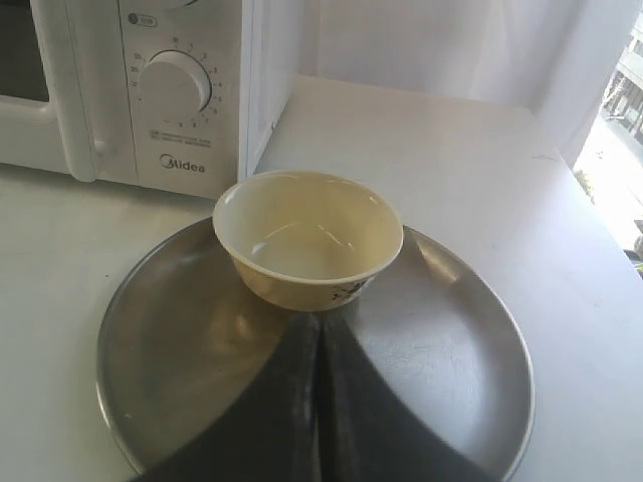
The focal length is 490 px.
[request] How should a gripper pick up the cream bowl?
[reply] Pinch its rim gently and lift it level.
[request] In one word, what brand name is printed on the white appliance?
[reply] Midea
[request] how far away is pixel 435,160 from the camera in this shot
Measure in cm. A rough figure will do. Tell me briefly.
[reply] Looks like 57 centimetres.
[request] Distance of pixel 519,270 from the lens in cm? A rough figure will do. Tell me briefly.
[reply] Maybe 42 centimetres.
[request] Which sits closer to the camera, the small round cream bowl located at 306,239 or the wide round silvery metal tray located at 471,392, in this frame? Tell me briefly.
[reply] Going with the wide round silvery metal tray.
[request] Report the depth value at pixel 169,247. Measure in cm. A rough figure will do. Tell me briefly.
[reply] Roughly 36 centimetres from the viewpoint.
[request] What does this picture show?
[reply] A cream bowl sits on a round metal tray on a white surface, beside a white Midea appliance with a dial, with dark gripper fingers reaching in from below.
